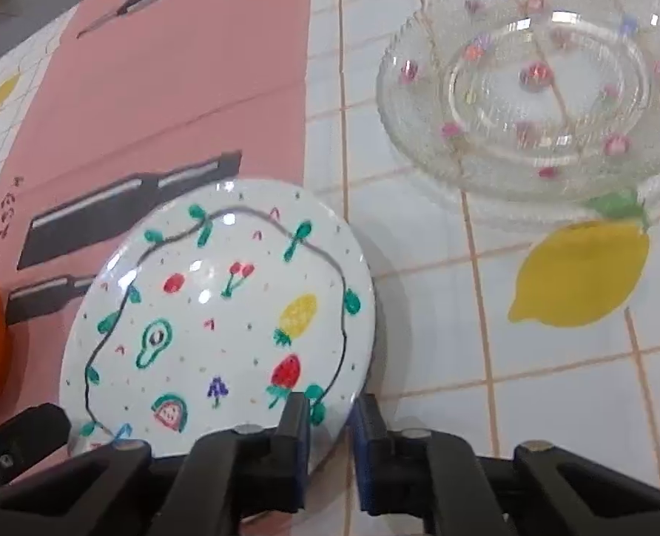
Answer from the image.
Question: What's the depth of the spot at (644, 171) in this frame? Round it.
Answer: 18 centimetres.

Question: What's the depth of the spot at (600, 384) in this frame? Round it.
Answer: 15 centimetres.

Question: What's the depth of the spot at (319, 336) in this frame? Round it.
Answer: 18 centimetres.

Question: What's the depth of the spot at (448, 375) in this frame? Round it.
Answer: 17 centimetres.

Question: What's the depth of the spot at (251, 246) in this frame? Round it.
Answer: 21 centimetres.

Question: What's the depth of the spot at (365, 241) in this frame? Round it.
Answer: 21 centimetres.

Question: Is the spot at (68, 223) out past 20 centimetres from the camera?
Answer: Yep.

